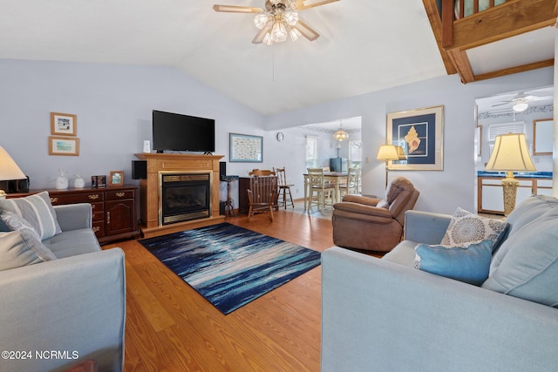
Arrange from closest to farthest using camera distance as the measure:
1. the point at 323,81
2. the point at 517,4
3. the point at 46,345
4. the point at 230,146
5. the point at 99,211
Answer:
1. the point at 46,345
2. the point at 517,4
3. the point at 99,211
4. the point at 323,81
5. the point at 230,146

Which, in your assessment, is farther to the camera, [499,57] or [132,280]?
[499,57]

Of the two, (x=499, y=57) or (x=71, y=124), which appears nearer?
(x=499, y=57)

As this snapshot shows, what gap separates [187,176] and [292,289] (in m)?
2.82

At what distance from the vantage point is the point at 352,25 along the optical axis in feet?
9.30

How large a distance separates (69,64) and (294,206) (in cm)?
494

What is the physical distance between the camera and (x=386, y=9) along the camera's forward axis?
2535 mm

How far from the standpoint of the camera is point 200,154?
14.0 feet

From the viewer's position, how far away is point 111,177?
3623 millimetres

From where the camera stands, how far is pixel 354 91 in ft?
13.6

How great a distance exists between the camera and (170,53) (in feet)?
12.1

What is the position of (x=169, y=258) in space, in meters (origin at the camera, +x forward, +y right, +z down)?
(2.74, -1.26, 0.83)

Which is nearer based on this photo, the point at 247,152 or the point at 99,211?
the point at 99,211

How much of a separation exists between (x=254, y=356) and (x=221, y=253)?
163 centimetres

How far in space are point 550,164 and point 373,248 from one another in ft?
16.3

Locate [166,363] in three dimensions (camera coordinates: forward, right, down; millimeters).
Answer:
(1282, -604, 959)

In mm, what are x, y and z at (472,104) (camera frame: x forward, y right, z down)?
(3215, 2609, -1096)

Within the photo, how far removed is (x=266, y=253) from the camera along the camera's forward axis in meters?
2.87

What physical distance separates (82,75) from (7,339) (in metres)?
3.83

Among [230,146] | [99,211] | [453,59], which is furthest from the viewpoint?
[230,146]

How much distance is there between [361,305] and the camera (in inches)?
36.9

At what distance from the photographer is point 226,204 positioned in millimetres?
4992

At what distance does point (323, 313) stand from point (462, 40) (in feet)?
8.98
